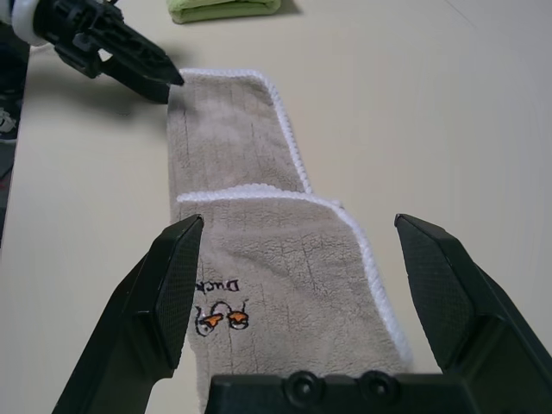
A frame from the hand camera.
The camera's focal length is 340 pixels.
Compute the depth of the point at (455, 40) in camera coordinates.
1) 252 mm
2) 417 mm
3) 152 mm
2
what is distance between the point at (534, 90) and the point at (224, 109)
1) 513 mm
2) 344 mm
2
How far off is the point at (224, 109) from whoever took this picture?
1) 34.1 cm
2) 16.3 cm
1
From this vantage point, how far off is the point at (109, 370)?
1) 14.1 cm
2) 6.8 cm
2
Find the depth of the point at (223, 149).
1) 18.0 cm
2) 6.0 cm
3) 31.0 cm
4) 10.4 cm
3
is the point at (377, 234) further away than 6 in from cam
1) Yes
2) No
1
